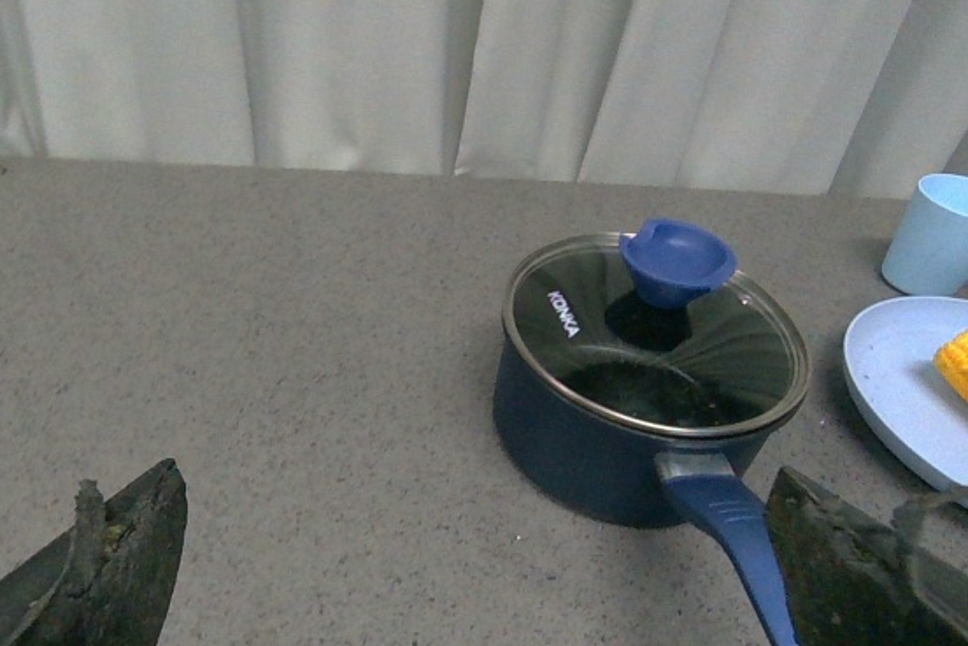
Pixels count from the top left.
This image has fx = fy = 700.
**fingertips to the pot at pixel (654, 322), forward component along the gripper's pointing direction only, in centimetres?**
26.3

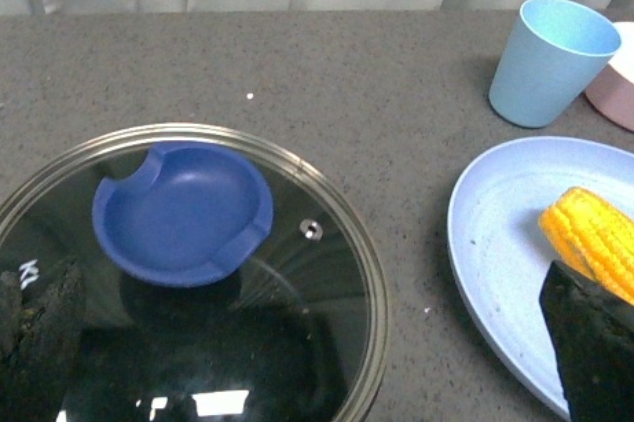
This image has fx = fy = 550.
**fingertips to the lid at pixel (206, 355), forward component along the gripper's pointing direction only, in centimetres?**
6.9

